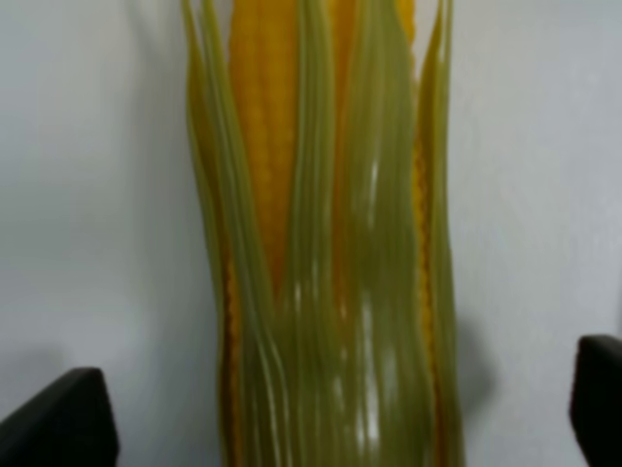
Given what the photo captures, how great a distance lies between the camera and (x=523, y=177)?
147 millimetres

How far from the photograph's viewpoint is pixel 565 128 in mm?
148

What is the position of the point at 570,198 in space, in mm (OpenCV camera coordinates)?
(63, -9, 148)

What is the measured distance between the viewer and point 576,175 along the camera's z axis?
0.485ft

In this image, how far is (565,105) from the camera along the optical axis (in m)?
0.148

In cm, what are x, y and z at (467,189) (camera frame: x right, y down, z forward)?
(3.8, -1.2, 14.7)

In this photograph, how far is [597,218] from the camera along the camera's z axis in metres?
0.148

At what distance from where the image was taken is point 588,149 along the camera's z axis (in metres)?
0.148

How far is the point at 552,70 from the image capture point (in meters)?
0.149

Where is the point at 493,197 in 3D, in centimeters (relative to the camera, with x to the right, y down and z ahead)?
(4.4, -1.0, 14.7)

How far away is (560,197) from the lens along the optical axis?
0.484 feet

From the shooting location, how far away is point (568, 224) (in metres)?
0.147
